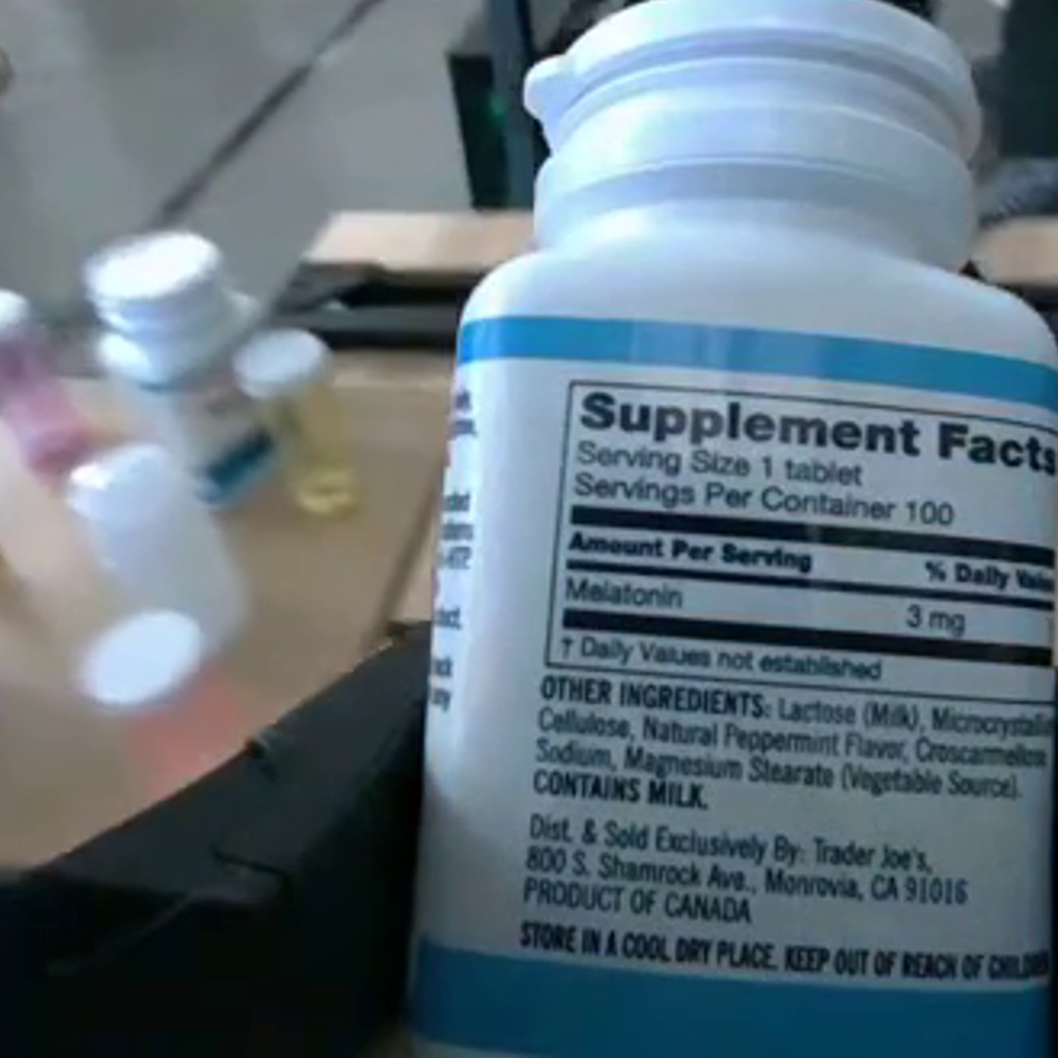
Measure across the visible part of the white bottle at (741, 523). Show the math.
Physical span ~ 4.2 cm
Endpoints: (445, 517), (1056, 530)
Span in the image = sqrt((1056 - 445)**2 + (530 - 517)**2) = 611 px
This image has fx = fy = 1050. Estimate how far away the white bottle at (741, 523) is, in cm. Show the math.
Depth = focal length * physical span / span in the image = 1050 * 4.2 / 611 = 7.2 cm
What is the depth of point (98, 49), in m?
3.894
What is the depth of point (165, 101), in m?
3.424
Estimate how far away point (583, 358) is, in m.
0.070
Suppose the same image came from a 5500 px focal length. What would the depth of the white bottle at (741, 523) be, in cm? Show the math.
Depth = focal length * physical span / span in the image = 5500 * 4.2 / 611 = 37.8 cm
